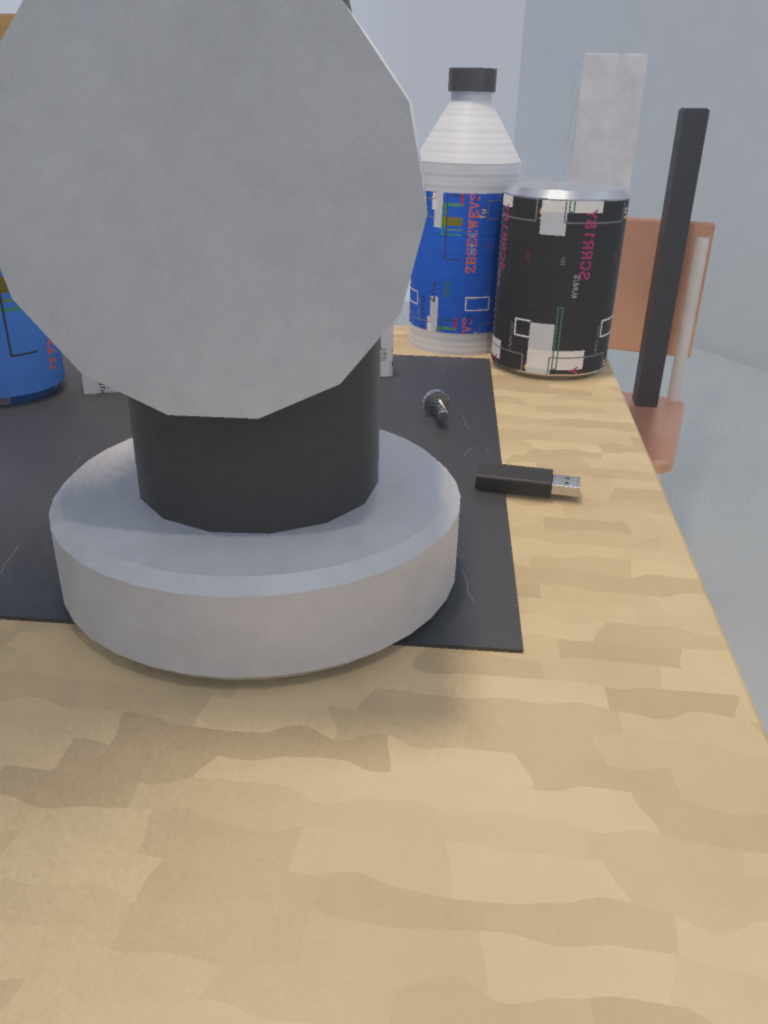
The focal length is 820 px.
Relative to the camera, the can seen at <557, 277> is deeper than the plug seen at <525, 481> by 12.7 cm.
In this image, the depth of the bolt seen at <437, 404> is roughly 43.0 cm.
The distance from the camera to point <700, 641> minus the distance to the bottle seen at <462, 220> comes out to -25.4 cm.
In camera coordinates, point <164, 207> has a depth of 18.8 cm.
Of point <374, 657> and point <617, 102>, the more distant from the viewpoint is point <617, 102>.
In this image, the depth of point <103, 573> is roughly 22.9 cm.
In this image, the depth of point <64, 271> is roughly 19.5 cm.
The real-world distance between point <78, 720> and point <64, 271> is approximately 11.8 cm.
